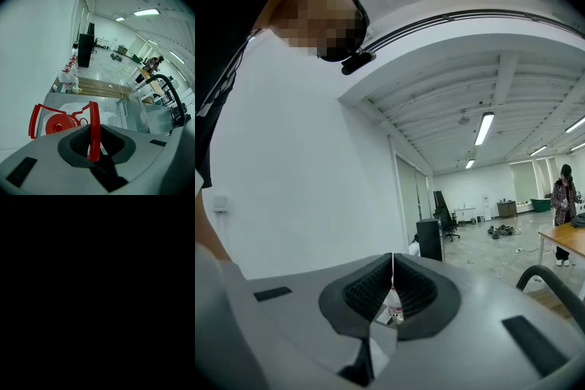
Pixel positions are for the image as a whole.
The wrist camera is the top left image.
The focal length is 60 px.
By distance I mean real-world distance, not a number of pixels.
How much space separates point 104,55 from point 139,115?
3822 millimetres

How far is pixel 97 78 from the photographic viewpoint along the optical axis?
173.3 centimetres

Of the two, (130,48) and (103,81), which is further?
(130,48)

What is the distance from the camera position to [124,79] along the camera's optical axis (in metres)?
2.202

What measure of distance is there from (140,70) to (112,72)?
1.047m

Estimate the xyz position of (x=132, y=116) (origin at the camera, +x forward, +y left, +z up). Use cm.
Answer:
(103.1, -69.6, -38.2)

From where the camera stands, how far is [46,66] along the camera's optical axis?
51.0 cm

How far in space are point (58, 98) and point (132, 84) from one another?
2.567 meters

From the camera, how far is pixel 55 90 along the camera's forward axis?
29.88 inches

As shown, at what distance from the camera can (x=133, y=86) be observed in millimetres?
2157

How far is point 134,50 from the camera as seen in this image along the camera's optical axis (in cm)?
425.0

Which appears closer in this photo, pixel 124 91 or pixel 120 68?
pixel 124 91

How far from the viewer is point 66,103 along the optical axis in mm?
629

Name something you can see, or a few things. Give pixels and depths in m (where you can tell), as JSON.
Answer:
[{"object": "red cap", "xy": [59, 124]}, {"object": "black cabinet", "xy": [86, 49], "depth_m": 1.385}, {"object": "red carry handle", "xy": [94, 129]}]

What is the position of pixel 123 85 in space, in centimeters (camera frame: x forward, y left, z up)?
(195.3, -91.8, 44.0)

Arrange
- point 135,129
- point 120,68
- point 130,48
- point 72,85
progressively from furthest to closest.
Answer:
1. point 130,48
2. point 120,68
3. point 72,85
4. point 135,129

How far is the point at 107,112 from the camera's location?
722mm

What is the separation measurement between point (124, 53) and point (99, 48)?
248.8cm
